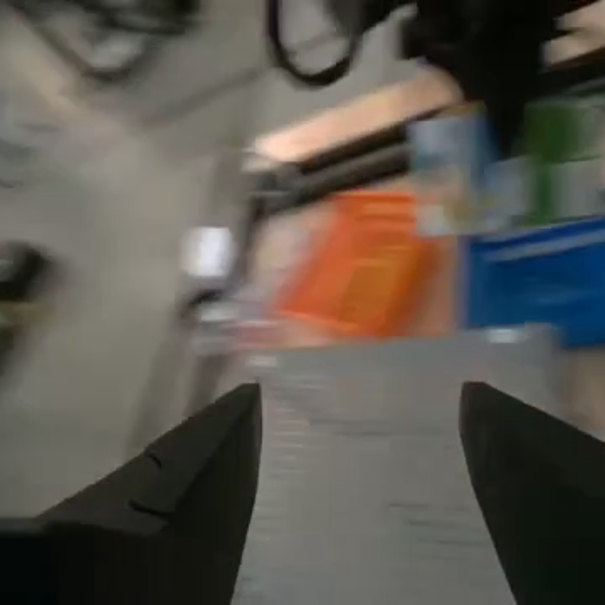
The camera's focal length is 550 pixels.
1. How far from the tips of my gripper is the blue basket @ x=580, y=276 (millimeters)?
My estimate: 397 mm.
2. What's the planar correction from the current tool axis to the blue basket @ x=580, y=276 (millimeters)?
Move 207 mm to the right and 72 mm down.
